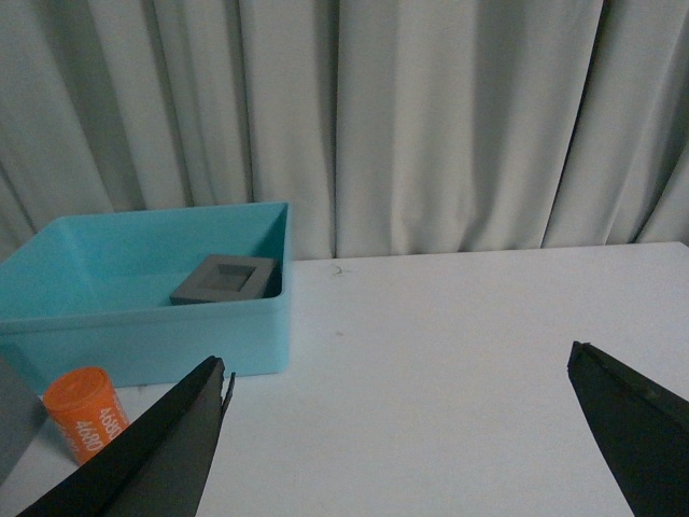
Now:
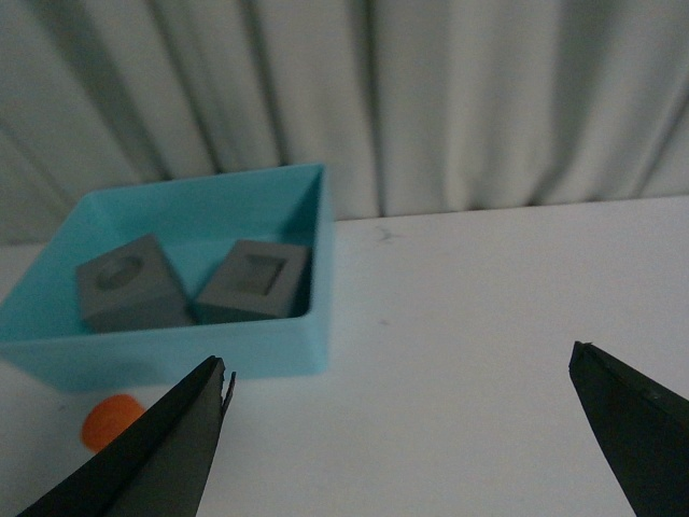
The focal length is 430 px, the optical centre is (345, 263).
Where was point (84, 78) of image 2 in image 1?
[83, 114]
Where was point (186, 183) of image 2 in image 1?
[161, 214]
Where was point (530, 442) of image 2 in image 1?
[473, 417]
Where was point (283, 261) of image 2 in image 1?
[253, 268]
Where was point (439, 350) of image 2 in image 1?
[390, 352]
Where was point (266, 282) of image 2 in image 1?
[237, 284]
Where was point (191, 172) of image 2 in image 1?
[165, 206]
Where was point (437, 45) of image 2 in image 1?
[386, 109]
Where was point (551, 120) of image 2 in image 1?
[473, 179]
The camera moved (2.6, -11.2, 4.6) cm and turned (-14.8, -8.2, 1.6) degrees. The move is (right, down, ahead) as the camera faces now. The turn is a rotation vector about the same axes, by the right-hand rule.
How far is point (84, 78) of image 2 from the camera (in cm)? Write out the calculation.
In image 1: (83, 114)
Lens distortion: small
Corrected for the turn = (83, 114) rotated by (14.8, 8.2, -1.6) degrees = (129, 0)
Parallax in y = 0 - 78 = -78 px
Pixels from centre = 0 - 263 = -263 px
Depth = (focal length × move down - pixels from centre × move ahead) / parallax = (430 × (-11.2) - (-263) × 4.6) / (-78) = (-4816 - (-1209.8)) / (-78) = -3606.2 / (-78) = 46.2 cm
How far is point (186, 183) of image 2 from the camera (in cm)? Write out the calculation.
In image 1: (161, 214)
Lens distortion: small
Corrected for the turn = (161, 214) rotated by (14.8, 8.2, -1.6) degrees = (219, 105)
Parallax in y = 105 - 183 = -78 px
Pixels from centre = 105 - 263 = -158 px
Depth = (focal length × move down - pixels from centre × move ahead) / parallax = (430 × (-11.2) - (-158) × 4.6) / (-78) = (-4816 - (-726.8)) / (-78) = -4089.2 / (-78) = 52.4 cm
